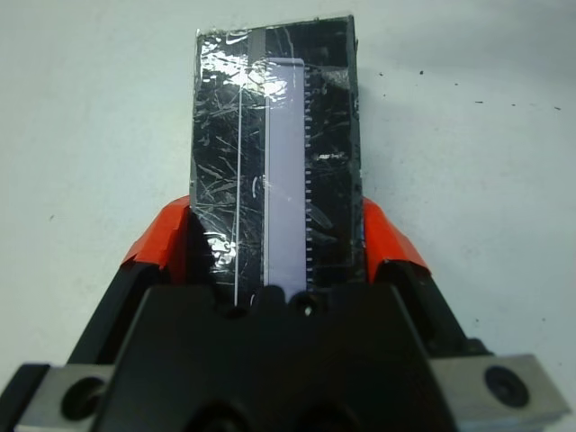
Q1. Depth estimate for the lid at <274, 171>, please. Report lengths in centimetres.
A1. 10.3 cm

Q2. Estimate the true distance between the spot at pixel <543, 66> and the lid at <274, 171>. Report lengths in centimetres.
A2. 18.4 cm

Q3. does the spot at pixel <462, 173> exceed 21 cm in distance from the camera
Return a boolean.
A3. False

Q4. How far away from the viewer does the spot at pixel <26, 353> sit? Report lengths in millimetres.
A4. 131 mm

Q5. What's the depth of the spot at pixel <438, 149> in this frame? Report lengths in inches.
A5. 5.7 in

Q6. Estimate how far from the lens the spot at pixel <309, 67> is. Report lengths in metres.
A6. 0.108 m

